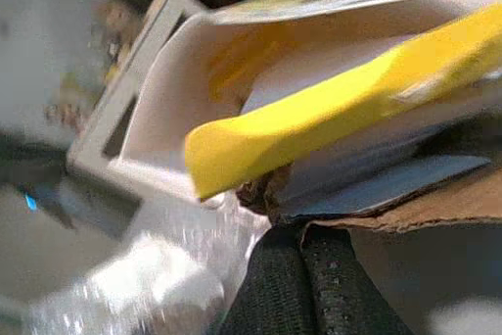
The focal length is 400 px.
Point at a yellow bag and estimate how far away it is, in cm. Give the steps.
Location: (360, 95)
Endpoints: (373, 60), (396, 114)
Apparent span = √((396 − 373)² + (114 − 60)²) = 59 px
True span ≈ 1.2 cm
Depth = focal length × true span / apparent span = 400 × 1.2 / 59 = 8.1 cm
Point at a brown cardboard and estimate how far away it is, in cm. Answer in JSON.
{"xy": [460, 189], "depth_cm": 9.1}
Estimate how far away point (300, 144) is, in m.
0.079
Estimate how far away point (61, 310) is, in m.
0.187
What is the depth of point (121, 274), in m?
0.208
